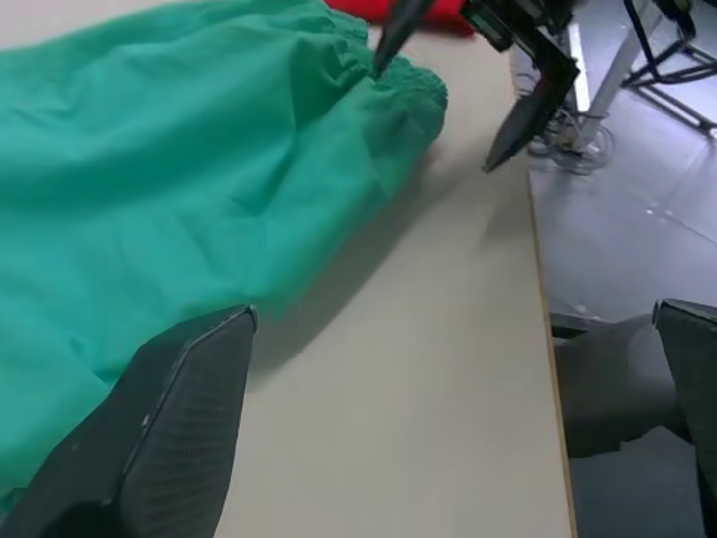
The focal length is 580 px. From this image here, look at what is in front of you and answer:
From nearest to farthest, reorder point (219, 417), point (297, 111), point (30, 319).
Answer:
point (219, 417)
point (30, 319)
point (297, 111)

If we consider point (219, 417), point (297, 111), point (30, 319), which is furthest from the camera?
point (297, 111)

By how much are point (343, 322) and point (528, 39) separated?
18.2cm

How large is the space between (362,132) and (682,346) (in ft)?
0.744

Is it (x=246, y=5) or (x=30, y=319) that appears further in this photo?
(x=246, y=5)

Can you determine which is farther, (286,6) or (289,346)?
(286,6)

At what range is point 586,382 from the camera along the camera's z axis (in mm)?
477

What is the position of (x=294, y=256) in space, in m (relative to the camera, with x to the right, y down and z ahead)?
(-0.027, -0.005, 0.253)

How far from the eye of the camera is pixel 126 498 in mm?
57

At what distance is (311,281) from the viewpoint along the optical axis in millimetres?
261

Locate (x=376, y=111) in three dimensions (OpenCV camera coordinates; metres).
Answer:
(0.009, -0.082, 0.305)

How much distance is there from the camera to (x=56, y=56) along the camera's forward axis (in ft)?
1.088

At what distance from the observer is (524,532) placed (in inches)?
8.31

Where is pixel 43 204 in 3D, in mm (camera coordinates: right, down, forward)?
(-140, -29, 265)

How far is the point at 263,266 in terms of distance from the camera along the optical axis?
0.815 ft

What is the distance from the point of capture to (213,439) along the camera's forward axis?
8.0cm

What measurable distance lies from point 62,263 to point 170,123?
0.082m

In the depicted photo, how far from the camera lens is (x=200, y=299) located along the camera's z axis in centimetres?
23.5

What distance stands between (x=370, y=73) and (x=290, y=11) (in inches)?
2.36

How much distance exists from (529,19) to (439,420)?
207 millimetres

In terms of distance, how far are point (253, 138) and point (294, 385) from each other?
13.0 centimetres

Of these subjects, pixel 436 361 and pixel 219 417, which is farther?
pixel 436 361

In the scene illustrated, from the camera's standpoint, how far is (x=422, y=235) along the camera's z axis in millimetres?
293
